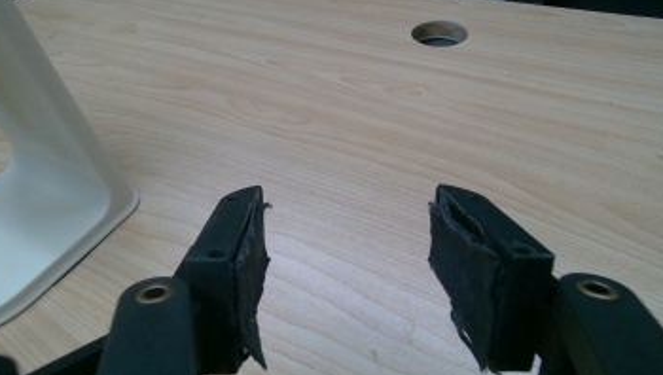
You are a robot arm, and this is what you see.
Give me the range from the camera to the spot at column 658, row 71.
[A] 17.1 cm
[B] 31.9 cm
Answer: [B]
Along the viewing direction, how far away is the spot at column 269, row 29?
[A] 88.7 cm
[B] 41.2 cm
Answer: [B]
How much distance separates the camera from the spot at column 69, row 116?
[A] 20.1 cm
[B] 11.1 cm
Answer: [A]
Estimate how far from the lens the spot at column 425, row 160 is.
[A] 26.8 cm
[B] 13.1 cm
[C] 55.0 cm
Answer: [A]
